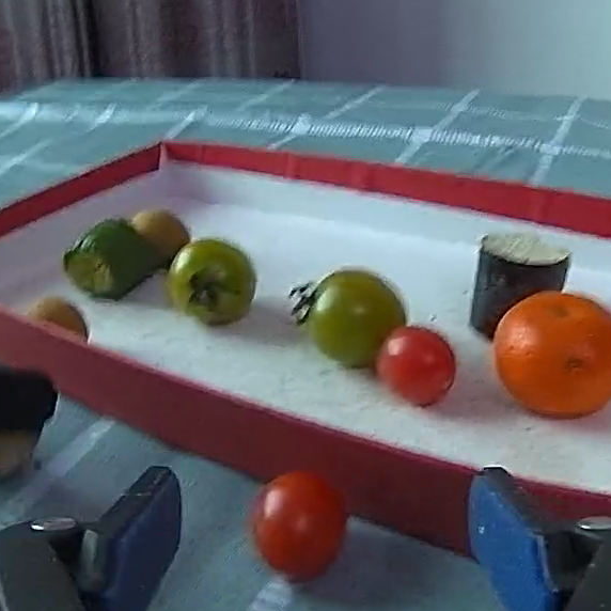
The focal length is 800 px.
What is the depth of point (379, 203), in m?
0.393
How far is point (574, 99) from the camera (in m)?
0.639
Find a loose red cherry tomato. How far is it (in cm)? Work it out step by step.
Position in the image: (301, 522)
Edge pixels: (266, 564), (330, 484)
Apparent size = √((330 − 266)² + (564 − 484)²) = 102 px
Real size ≈ 2.6 cm
Depth = focal length × real size / apparent size = 800 × 2.6 / 102 = 20.4 cm
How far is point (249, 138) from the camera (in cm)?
56.7
